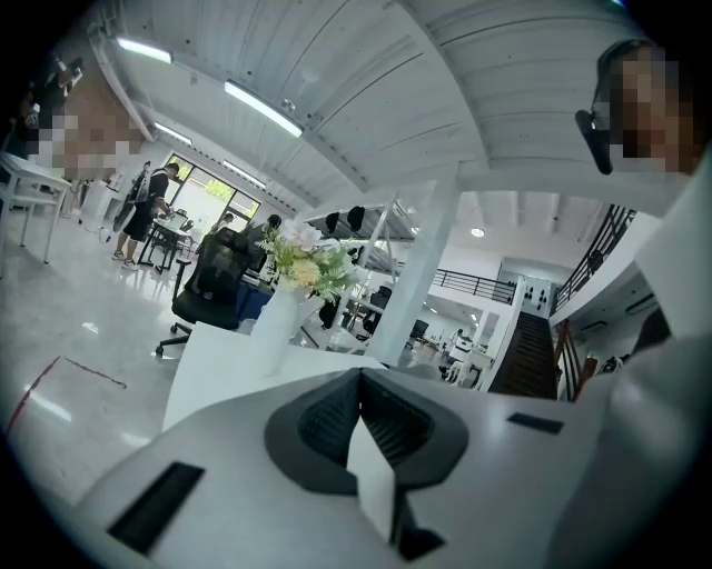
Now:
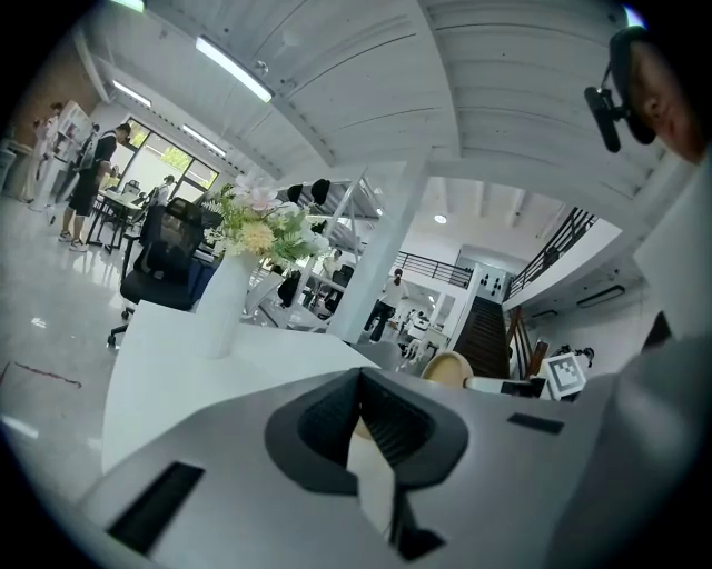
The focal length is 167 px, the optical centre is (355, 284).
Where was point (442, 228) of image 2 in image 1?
[480, 241]
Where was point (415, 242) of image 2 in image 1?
[454, 259]
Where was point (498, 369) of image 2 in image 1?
[546, 391]
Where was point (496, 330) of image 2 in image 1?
[543, 348]
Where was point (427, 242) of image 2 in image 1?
[466, 258]
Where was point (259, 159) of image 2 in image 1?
[297, 189]
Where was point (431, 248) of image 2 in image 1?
[470, 263]
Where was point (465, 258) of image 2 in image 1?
[507, 271]
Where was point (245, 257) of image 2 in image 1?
[296, 290]
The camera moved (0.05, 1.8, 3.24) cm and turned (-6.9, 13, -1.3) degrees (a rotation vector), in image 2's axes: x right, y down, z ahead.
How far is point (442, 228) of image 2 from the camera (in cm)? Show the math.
In image 1: (480, 241)
Lens distortion: too large to triangulate
Estimated depth ≈ 649.5 cm
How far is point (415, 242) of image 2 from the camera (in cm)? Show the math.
In image 1: (454, 259)
Lens distortion: too large to triangulate
Estimated depth ≈ 701.3 cm
